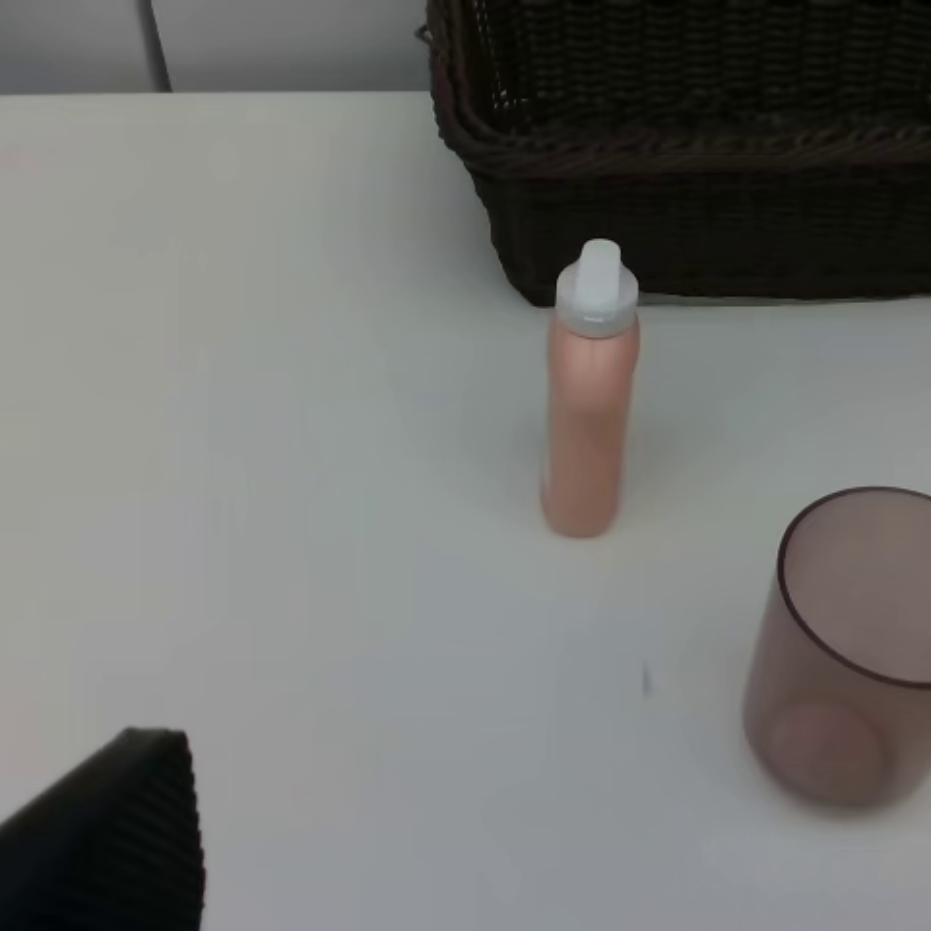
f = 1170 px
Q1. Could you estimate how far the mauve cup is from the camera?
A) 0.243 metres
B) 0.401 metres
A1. B

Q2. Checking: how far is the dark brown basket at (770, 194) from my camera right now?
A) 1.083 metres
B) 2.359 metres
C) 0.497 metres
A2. C

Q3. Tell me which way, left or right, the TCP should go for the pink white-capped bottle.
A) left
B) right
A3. B

